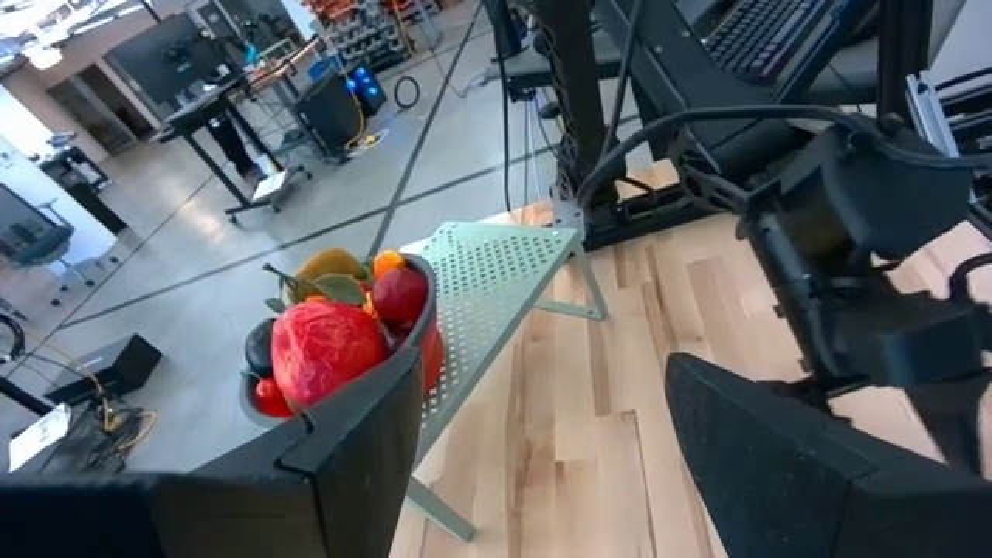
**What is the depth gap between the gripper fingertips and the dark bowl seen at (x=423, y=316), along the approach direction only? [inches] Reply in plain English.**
In the gripper's forward direction, the gap from the tips to the dark bowl seen at (x=423, y=316) measures 10.8 inches.

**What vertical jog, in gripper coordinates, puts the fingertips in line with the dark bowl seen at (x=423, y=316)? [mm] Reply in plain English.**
The TCP, moving up or down in the gripper's own frame to center on the dark bowl seen at (x=423, y=316), needs to go 108 millimetres down.

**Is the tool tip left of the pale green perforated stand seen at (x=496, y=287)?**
no

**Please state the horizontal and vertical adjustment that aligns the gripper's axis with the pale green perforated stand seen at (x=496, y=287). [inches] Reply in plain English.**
To center the pale green perforated stand seen at (x=496, y=287) on the tool axis, the gripper moves 0.6 inches to the left and 5.1 inches down.

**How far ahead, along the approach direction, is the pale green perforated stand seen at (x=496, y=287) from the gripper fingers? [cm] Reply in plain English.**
Measured along the approach axis, the fingertips are short of the pale green perforated stand seen at (x=496, y=287) by 40.1 centimetres.

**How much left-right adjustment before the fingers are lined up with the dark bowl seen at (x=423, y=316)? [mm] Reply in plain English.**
The arm's lateral step to align the jaws with the dark bowl seen at (x=423, y=316) is 73 millimetres to the left.

